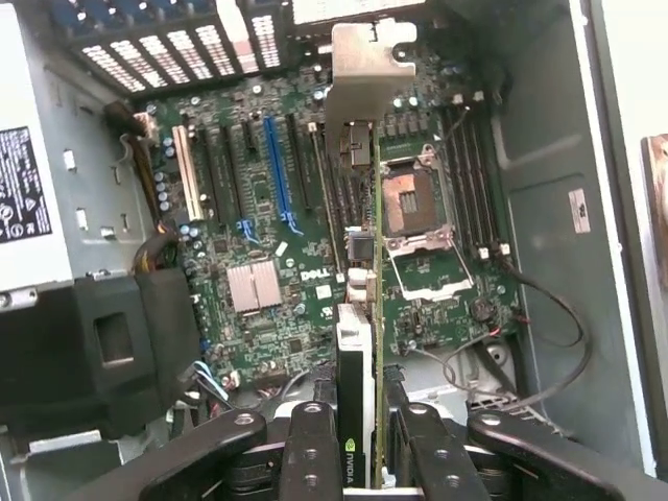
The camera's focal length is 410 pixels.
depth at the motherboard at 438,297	33.8 centimeters
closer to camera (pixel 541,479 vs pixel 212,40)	Pixel 541,479
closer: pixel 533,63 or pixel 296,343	Pixel 533,63
